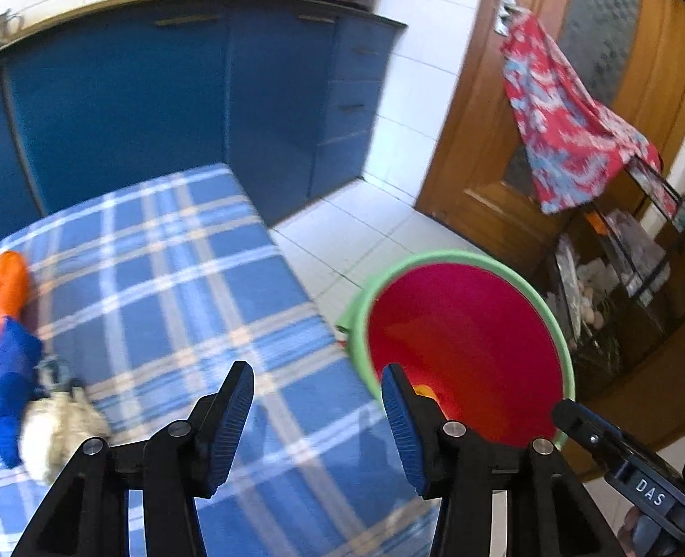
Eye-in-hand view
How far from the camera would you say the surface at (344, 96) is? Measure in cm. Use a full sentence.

The estimated depth of the surface at (344, 96) from the camera is 96.0 cm.

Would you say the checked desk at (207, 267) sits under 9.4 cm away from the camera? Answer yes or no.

no

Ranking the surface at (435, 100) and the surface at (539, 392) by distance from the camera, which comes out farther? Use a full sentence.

In terms of distance to the camera, between the surface at (435, 100) and the surface at (539, 392) the larger belongs to the surface at (435, 100).

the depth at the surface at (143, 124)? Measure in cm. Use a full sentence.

Seen from the camera, the surface at (143, 124) lies at a depth of 46.8 cm.

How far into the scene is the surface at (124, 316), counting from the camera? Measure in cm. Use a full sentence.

The photo places the surface at (124, 316) at a depth of 18.4 cm.

